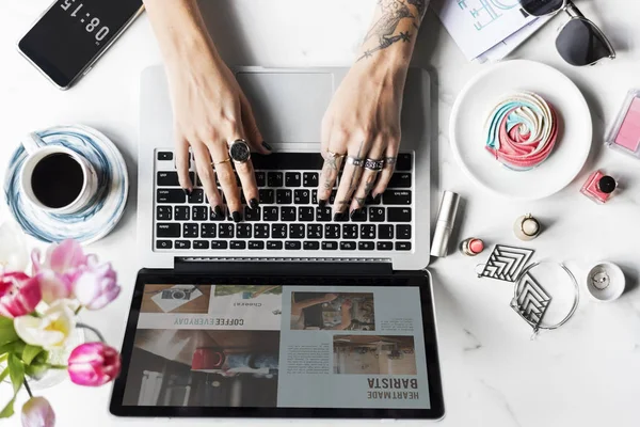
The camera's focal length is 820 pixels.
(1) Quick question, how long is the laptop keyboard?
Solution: 0.277 metres.
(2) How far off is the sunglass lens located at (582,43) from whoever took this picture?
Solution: 0.887 metres.
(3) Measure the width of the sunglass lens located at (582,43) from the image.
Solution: 0.063 metres.
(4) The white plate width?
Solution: 0.155 metres.
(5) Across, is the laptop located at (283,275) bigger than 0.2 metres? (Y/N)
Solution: Y.
